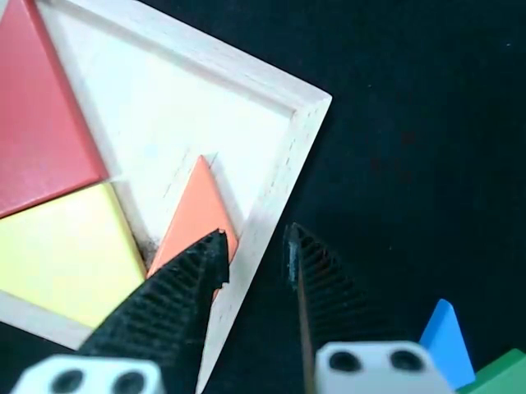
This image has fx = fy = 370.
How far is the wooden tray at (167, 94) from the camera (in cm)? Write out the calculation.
True size ≈ 8.6 cm
Opposite edges: (118, 195), (327, 108)
Size in pixels = √((327 − 118)² + (195 − 108)²) = 226 px
Depth = focal length × true size / size in pixels = 370 × 8.6 / 226 = 14.1 cm
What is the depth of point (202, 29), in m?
0.140
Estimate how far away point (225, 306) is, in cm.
14.2
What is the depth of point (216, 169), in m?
0.143
